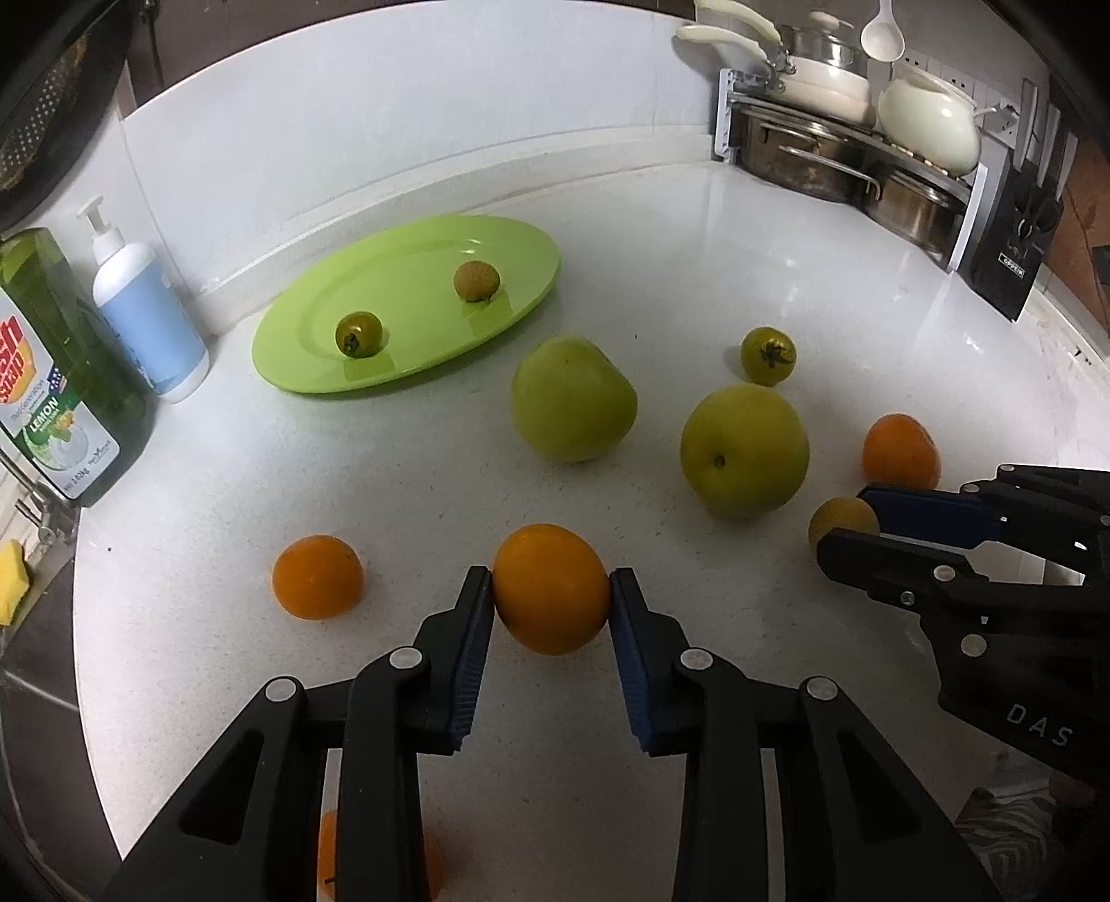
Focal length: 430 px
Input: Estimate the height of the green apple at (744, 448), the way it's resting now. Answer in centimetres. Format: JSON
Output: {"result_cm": 4.4}
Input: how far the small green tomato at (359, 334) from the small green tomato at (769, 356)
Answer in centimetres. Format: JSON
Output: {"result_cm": 21.7}
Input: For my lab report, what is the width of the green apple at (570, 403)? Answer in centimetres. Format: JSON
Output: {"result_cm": 4.3}
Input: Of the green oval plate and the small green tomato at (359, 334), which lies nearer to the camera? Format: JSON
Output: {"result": "small green tomato"}
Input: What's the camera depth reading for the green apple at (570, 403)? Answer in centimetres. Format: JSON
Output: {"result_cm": 14.9}
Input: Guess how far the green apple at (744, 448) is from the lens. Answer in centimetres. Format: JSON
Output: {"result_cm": 13.0}
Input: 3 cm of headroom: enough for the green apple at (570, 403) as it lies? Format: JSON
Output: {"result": false}
